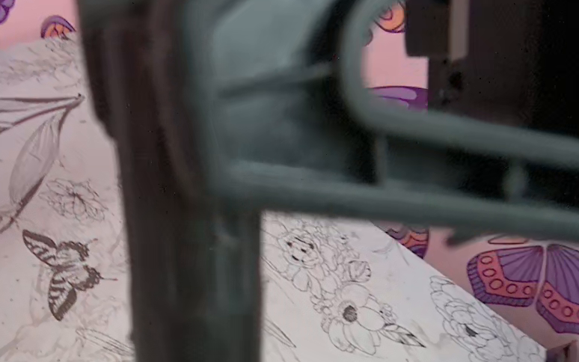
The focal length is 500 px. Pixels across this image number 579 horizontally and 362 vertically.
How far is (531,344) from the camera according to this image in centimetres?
62.9

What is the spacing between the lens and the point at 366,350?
49.3cm

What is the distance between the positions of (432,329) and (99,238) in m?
0.359

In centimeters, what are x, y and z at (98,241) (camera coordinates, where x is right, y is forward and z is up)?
(-17.3, 42.7, -5.0)

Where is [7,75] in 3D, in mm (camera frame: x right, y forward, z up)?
(-329, 546, 118)

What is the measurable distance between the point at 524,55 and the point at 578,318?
67.7 cm

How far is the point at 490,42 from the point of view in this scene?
0.087 metres

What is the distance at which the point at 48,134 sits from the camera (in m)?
0.503

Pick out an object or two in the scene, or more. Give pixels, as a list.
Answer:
- black cap (192,295)

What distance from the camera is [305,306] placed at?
497mm

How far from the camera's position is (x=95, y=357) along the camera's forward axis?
0.344m

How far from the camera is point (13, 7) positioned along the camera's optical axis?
584mm

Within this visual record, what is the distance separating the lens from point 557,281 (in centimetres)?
66.2
